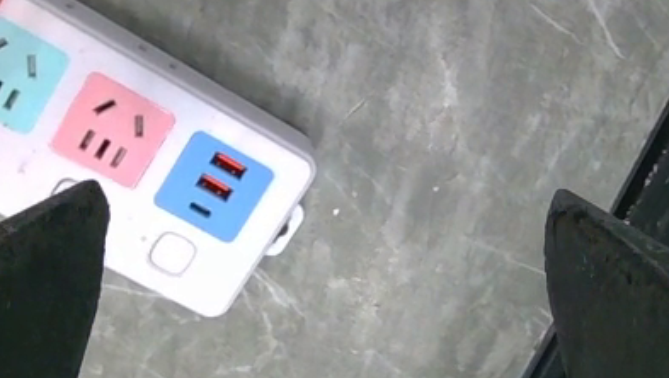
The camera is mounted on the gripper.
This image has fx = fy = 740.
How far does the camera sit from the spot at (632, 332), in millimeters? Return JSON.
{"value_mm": 102}
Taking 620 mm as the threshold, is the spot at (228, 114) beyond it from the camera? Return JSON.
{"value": false}
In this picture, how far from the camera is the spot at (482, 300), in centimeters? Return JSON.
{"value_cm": 34.5}
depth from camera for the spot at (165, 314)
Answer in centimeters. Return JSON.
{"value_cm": 33.0}
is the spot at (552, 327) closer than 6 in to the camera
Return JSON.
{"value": false}
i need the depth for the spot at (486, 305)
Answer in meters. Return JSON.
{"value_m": 0.346}
